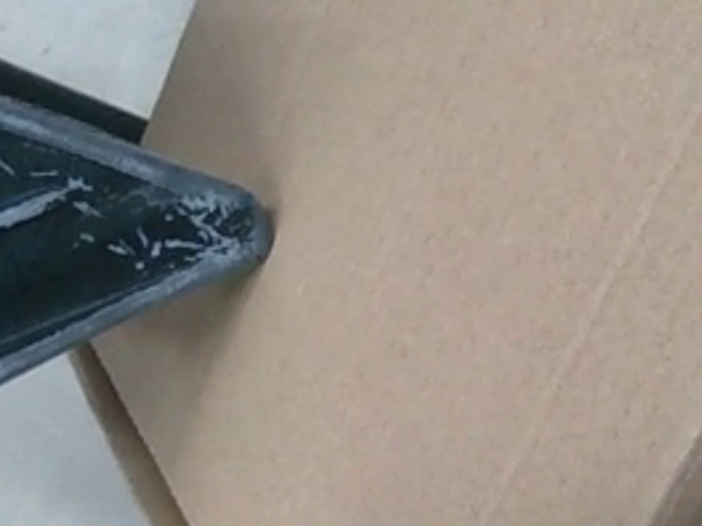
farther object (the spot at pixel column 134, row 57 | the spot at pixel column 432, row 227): spot at pixel column 134, row 57
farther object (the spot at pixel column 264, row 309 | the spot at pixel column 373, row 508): spot at pixel column 264, row 309
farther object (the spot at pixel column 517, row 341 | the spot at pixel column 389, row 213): spot at pixel column 389, row 213
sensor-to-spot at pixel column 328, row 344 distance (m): 0.187
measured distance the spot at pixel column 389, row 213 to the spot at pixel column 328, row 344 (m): 0.023
